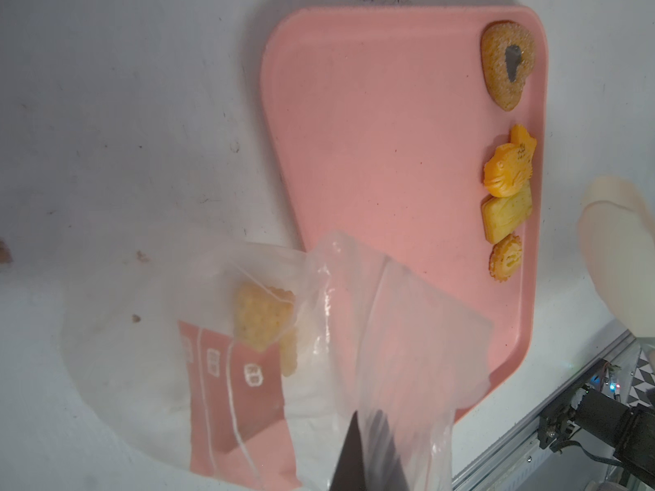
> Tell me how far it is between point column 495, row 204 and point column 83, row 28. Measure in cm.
25.3 centimetres.
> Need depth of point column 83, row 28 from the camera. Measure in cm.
11.6 centimetres.
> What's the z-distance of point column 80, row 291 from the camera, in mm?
129 millimetres.
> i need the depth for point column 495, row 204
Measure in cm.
21.6 centimetres.
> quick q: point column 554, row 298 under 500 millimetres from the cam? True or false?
True.
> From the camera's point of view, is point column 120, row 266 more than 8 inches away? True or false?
False.
